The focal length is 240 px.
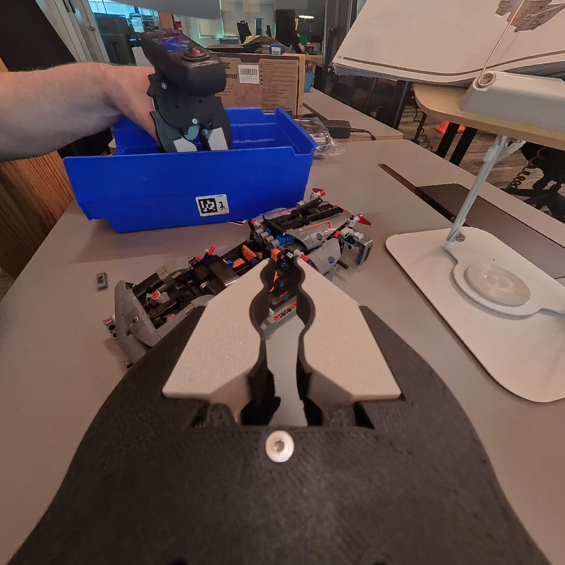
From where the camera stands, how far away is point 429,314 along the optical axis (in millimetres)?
249

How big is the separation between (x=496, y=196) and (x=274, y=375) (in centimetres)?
52.4

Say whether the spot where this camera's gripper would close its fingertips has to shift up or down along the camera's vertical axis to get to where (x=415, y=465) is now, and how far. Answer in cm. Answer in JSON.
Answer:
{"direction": "down", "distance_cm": 5.1}

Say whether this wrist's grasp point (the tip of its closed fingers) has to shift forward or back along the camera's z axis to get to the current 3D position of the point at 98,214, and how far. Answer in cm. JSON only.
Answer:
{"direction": "forward", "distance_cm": 14.5}

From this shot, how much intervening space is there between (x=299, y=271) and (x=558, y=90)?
0.664 ft

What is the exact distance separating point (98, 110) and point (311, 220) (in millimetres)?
323

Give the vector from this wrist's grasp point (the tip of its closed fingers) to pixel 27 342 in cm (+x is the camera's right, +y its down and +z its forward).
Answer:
(-23.1, 6.9, 6.1)

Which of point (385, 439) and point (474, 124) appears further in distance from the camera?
point (474, 124)

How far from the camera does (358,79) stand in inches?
82.83

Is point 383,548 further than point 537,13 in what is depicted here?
No

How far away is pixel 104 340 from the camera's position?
0.218 metres

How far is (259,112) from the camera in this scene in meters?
0.426

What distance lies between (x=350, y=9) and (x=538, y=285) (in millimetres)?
1523

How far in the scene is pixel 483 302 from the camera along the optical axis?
0.818ft

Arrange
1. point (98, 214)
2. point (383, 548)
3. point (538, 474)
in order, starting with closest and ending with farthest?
point (383, 548) < point (538, 474) < point (98, 214)

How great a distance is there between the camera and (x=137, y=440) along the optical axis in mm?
54

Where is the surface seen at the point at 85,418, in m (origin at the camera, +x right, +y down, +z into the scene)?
(-0.145, 0.100, 0.174)

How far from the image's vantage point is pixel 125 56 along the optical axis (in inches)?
165.86

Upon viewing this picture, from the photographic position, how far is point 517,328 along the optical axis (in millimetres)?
234

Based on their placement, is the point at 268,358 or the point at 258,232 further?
the point at 258,232

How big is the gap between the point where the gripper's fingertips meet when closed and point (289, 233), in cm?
8.4

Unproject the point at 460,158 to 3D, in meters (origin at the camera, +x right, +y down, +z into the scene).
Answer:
(1.512, -1.051, 2.009)

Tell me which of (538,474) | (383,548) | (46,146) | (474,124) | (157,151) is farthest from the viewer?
(157,151)

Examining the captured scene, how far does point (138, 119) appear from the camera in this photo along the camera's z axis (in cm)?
30.5

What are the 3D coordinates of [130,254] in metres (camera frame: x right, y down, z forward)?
(-0.192, -0.035, 0.300)

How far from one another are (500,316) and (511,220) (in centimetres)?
23.8

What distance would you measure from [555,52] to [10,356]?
1.512ft
